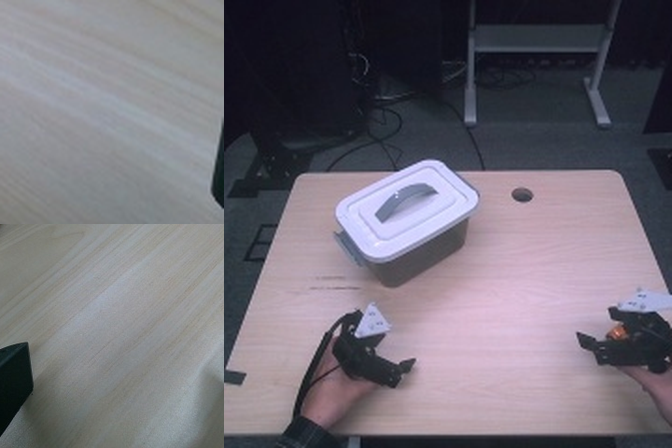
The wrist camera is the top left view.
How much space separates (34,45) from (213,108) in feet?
0.219

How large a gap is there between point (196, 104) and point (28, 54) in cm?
6.2

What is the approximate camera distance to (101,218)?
6.22 inches

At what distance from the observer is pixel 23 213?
15.3 cm

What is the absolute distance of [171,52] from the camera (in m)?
0.191

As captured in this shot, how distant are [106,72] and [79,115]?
0.067 ft

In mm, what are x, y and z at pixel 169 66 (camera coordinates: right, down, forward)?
(20, -17, 189)

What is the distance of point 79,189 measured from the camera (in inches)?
6.32

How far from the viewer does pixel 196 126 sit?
0.588 feet

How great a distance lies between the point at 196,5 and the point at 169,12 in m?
0.012

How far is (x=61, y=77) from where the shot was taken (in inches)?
7.00

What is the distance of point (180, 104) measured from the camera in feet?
0.597

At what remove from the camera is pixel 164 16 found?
198mm

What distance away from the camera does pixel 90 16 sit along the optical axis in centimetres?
19.2

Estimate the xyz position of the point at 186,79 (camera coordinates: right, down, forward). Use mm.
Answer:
(26, -12, 187)

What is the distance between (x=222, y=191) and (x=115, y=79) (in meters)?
0.081

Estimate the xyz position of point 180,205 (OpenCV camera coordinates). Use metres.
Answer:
(0.020, 0.029, 0.165)
